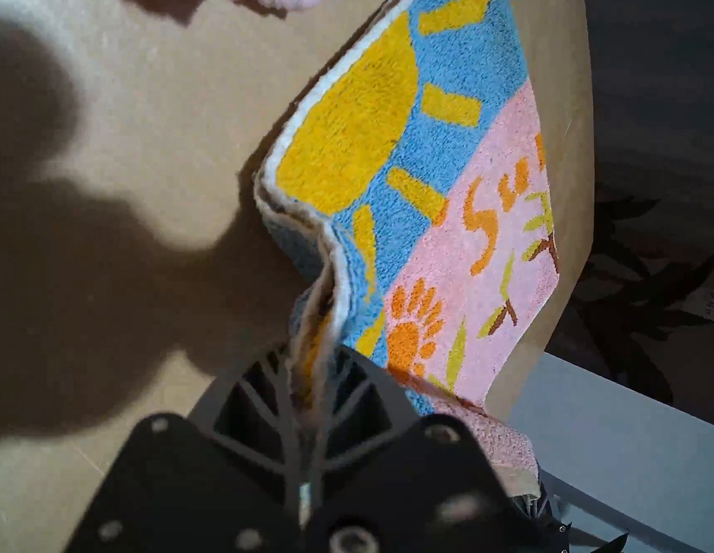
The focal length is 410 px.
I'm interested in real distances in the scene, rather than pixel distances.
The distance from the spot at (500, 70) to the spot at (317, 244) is 18 cm.
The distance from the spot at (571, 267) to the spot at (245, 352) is 55 cm.
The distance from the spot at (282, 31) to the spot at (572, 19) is 32 cm.
